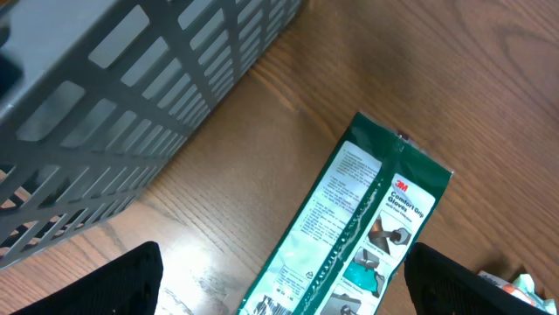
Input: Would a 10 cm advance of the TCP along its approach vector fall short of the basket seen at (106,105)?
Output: No
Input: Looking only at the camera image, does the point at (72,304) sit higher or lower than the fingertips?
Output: Lower
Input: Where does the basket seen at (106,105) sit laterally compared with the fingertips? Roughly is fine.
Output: 8 cm left
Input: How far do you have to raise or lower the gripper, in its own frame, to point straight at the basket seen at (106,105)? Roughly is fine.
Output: 4 cm up
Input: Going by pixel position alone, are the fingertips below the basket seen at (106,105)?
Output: Yes
